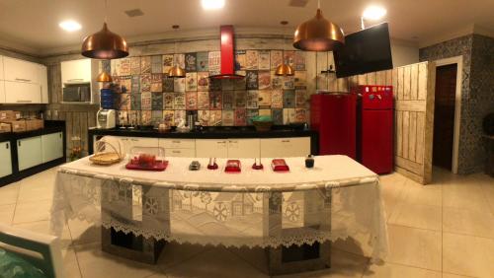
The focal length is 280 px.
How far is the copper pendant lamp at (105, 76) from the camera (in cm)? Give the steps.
Opposite edges: (96, 78), (112, 78)
True span ≈ 25.1 cm
Apparent span = 112 − 96 = 16 px
Depth = focal length × true span / apparent span = 280 × 25.1 / 16 = 439.2 cm
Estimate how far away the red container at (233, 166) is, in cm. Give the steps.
Opposite edges: (224, 166), (241, 166)
True span ≈ 12.2 cm
Apparent span = 241 − 224 = 17 px
Depth = focal length × true span / apparent span = 280 × 12.2 / 17 = 200.9 cm
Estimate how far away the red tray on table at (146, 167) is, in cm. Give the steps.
Opposite edges: (125, 165), (167, 165)
True span ≈ 32.9 cm
Apparent span = 167 − 125 = 42 px
Depth = focal length × true span / apparent span = 280 × 32.9 / 42 = 219.3 cm
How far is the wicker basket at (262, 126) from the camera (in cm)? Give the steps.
Opposite edges: (253, 124), (272, 124)
True span ≈ 31.2 cm
Apparent span = 272 − 253 = 19 px
Depth = focal length × true span / apparent span = 280 × 31.2 / 19 = 459.8 cm
